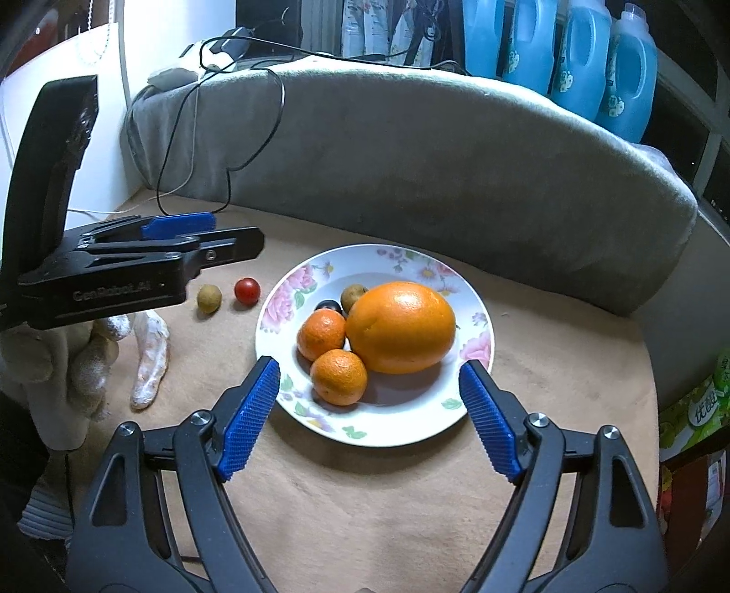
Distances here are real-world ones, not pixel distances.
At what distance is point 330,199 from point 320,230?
41 millimetres

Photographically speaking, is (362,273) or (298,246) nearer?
(362,273)

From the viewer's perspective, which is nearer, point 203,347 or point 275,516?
point 275,516

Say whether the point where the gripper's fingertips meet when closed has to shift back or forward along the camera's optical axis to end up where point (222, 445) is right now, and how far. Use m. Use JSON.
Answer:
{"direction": "back", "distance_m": 0.068}

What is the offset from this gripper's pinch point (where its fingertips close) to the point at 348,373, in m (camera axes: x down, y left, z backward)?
(0.015, 0.013, -0.035)

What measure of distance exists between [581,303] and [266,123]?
0.41 meters

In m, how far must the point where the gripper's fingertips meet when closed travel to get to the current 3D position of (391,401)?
0.07

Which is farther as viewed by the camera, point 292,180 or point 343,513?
point 292,180

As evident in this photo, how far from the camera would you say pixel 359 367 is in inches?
6.64

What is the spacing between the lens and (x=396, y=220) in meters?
0.29

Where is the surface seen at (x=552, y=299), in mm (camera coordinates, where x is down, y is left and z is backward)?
(13, -202, -260)

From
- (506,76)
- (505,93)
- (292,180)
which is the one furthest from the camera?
(506,76)

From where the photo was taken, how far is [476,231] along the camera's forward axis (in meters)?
0.27

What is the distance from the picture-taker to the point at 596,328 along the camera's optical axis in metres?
0.23

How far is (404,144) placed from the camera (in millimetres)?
229

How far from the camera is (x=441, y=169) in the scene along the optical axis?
0.766 feet

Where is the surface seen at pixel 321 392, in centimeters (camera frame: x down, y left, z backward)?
(6.5, 2.9, -16.7)

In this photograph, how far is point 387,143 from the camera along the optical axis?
0.23 metres

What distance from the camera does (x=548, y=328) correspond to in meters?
0.23

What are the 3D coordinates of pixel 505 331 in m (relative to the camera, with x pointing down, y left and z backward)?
(0.039, -0.124, -0.230)

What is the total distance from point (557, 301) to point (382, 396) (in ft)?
0.72

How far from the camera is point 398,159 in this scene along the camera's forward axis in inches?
9.54

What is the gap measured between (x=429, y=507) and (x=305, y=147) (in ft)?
1.09

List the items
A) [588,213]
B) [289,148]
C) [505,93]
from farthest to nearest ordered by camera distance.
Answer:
[289,148], [588,213], [505,93]

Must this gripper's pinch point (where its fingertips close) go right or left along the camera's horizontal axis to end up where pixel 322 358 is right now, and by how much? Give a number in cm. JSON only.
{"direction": "left", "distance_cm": 2.9}

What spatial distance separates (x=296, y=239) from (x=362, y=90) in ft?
0.59

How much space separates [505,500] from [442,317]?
0.458 ft
